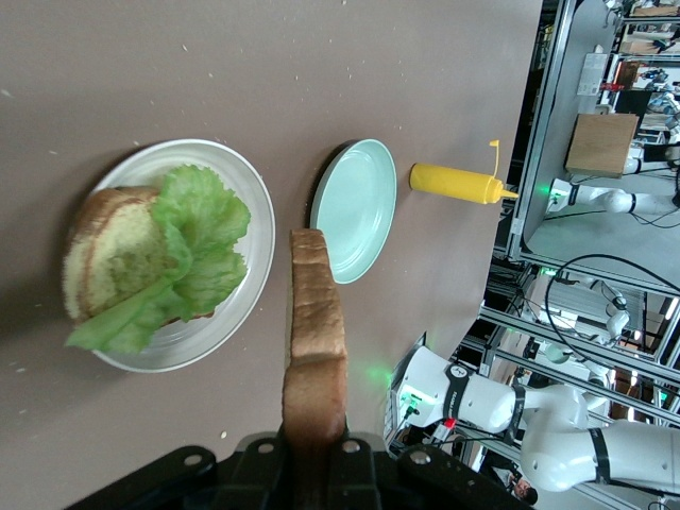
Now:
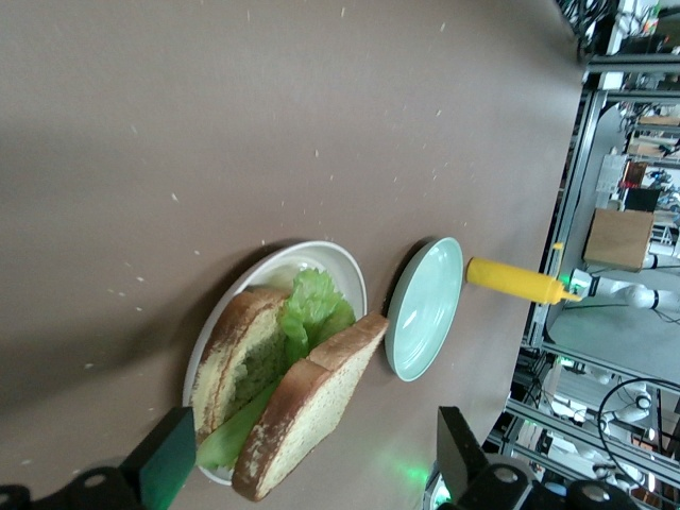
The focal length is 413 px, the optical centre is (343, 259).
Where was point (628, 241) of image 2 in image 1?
[610, 146]
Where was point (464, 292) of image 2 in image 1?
[410, 199]
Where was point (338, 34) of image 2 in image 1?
out of view
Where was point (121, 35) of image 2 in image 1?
out of view
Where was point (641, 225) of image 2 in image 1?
[623, 129]
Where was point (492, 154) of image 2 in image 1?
[426, 51]
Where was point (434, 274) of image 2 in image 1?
[363, 179]
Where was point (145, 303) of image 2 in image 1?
[1, 203]
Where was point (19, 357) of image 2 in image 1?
out of view
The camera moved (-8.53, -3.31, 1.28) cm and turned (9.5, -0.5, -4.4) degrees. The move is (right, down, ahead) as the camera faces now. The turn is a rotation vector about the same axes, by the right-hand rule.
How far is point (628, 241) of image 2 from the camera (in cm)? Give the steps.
Match in image 1: (610, 146)
Lens distortion: small
Corrected for the turn = (610, 146) rotated by (-9.5, 0.5, 4.4) degrees = (613, 237)
Disparity in x = 613 - 628 = -15 px
Pixels from centre = 613 - 343 = 270 px
Depth = (focal length * move right - pixels from centre * move ahead) / disparity = (413 * (-8.53) - 270 * 1.28) / (-15) = (-3522.89 - 345.6) / (-15) = -3868.49 / (-15) = 257.9 cm
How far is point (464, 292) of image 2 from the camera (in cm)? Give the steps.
Match in image 1: (410, 199)
Lens distortion: small
Corrected for the turn = (410, 199) rotated by (-9.5, 0.5, 4.4) degrees = (415, 273)
Disparity in x = 415 - 464 = -49 px
Pixels from centre = 415 - 343 = 72 px
Depth = (focal length * move right - pixels from centre * move ahead) / disparity = (413 * (-8.53) - 72 * 1.28) / (-49) = (-3522.89 - 92.16) / (-49) = -3615.05 / (-49) = 73.8 cm
